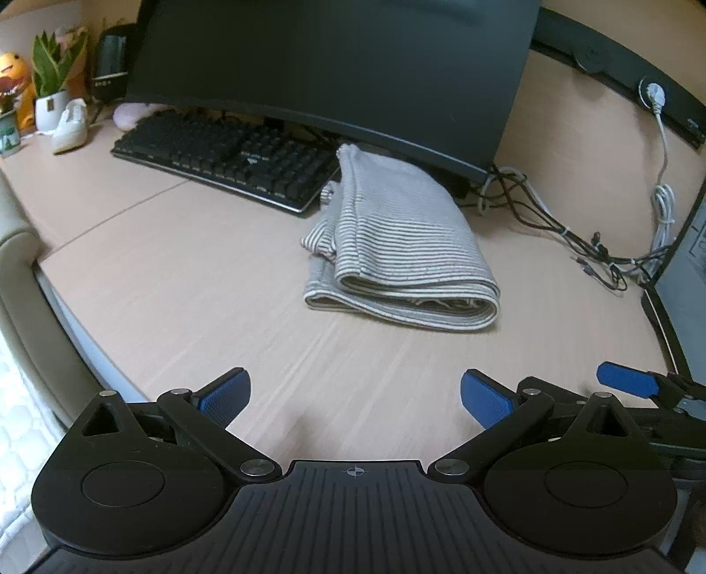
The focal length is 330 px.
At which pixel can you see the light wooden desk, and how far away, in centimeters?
(199, 287), 25.3 centimeters

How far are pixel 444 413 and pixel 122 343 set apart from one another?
0.236 meters

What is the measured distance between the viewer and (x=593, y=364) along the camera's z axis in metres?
0.275

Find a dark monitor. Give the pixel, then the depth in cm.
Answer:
(331, 66), 33.2 cm

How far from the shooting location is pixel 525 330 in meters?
0.297

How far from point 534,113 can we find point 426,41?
26.0 cm

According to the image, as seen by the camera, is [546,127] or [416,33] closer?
[416,33]

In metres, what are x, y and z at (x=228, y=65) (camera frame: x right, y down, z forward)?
(-0.185, -0.334, 0.368)

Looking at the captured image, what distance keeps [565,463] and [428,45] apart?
15.24 inches

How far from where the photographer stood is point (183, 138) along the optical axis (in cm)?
41.0

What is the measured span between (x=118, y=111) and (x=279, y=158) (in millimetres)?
559

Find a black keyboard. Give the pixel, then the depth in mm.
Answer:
[221, 159], 386 mm

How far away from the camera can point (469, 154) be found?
1.068 ft

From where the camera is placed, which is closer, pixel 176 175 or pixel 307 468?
pixel 307 468

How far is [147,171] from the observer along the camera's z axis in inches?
15.64

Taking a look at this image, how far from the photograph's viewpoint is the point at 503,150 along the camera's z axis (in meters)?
0.482

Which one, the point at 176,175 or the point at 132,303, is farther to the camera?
the point at 176,175

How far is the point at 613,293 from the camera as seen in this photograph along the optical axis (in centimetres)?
40.7

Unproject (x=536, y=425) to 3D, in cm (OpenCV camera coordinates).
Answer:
(4.9, 3.6, 7.5)

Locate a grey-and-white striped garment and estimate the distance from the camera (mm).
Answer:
(397,247), 259 mm

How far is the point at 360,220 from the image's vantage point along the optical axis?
0.846 ft
